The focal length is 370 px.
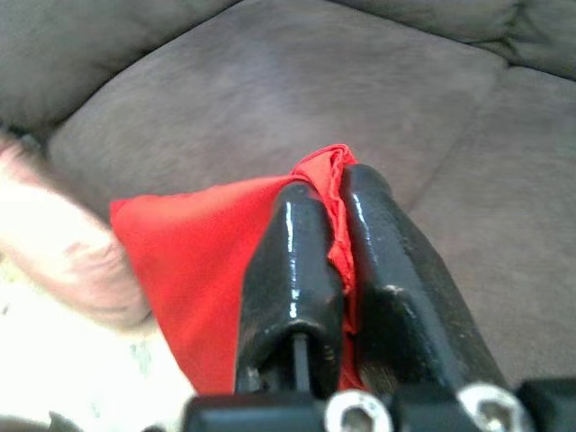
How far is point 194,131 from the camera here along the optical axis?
0.52 meters

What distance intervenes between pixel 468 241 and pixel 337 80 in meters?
0.30

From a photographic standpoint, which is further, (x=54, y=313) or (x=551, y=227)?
(x=54, y=313)

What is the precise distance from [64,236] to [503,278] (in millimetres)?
653

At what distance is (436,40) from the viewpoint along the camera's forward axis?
593mm

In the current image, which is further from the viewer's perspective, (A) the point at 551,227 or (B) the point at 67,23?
(B) the point at 67,23

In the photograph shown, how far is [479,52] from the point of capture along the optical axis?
570 millimetres

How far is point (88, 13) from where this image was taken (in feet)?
1.85

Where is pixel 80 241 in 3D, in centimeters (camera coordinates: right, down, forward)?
(-35.1, 5.1, 61.8)

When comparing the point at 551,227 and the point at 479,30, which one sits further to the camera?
the point at 479,30

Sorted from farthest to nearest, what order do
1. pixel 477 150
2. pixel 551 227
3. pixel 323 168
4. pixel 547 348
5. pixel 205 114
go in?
pixel 205 114, pixel 477 150, pixel 551 227, pixel 547 348, pixel 323 168

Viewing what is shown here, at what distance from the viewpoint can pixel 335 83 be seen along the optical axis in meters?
0.54

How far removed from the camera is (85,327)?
867mm

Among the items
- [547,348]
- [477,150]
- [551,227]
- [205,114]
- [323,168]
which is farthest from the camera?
[205,114]

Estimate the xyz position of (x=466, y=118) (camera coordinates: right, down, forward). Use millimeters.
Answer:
(240, -125, 491)

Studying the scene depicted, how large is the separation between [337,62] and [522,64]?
0.919 feet

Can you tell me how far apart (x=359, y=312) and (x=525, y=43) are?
0.64m

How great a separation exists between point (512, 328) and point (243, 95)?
1.463ft

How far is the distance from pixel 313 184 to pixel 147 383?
84.9 cm

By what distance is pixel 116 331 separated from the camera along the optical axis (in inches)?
30.73

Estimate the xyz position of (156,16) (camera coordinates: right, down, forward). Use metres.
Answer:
(-0.219, -0.323, 0.606)

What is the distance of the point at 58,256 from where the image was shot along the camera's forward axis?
61.7cm

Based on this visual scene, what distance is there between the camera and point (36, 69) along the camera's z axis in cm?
52.9
